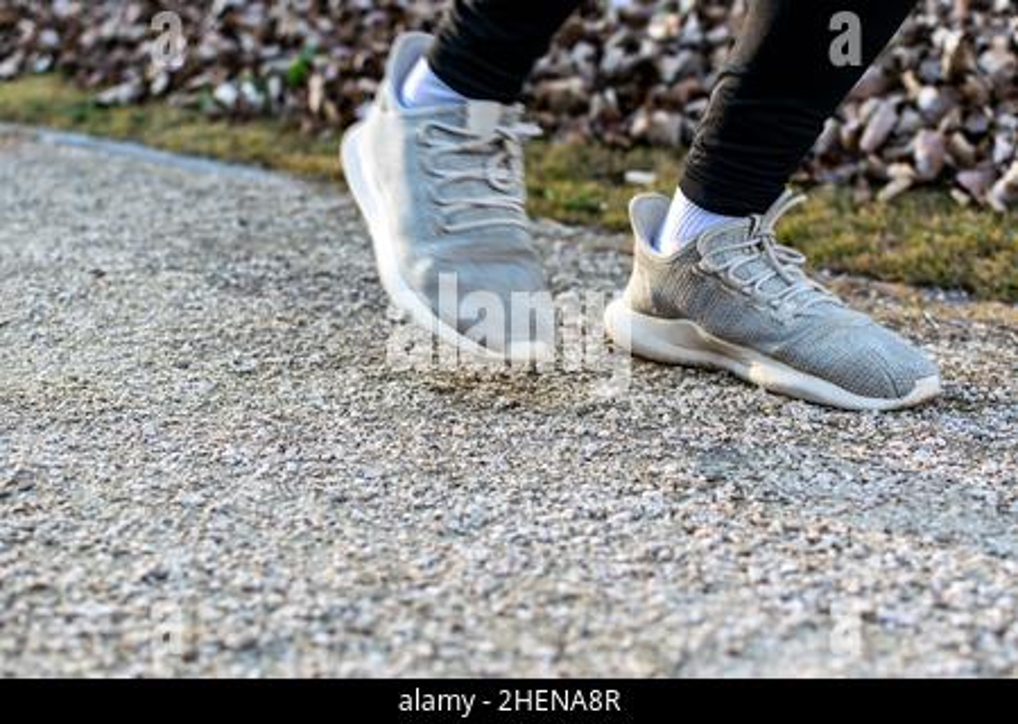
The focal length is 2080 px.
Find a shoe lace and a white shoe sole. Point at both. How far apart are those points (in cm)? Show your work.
Shoe lace: at (770, 263), depth ≈ 168.8 cm
White shoe sole: at (740, 360), depth ≈ 169.9 cm
Gap in the image plane ≈ 8.2 cm
Depth gap = 169.9 − 168.8 = 1.1 cm
Total distance = √(gap in the image plane² + depth gap²) = √(8.2² + 1.1²) = 8.3 cm
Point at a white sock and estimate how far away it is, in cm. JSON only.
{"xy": [686, 225], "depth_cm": 169.2}
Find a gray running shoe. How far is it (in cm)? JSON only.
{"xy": [761, 317], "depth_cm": 167.1}
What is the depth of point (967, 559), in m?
1.388
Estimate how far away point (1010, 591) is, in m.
1.347
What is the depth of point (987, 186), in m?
2.246
